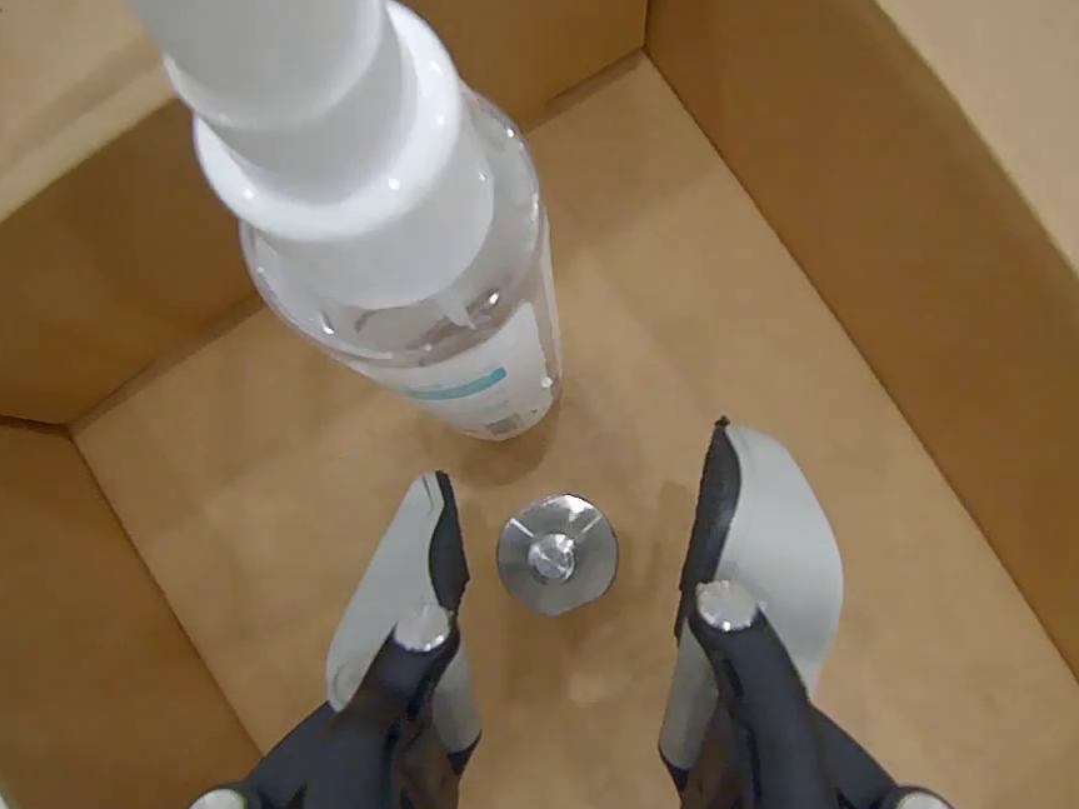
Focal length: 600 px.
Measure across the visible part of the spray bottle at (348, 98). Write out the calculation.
Real size ~ 2.6 cm
Edges: (206, 178), (443, 46)
Apparent size = sqrt((443 - 206)**2 + (178 - 46)**2) = 271 px
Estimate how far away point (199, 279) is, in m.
0.152
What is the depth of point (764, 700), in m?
0.076
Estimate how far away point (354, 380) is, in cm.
17.1
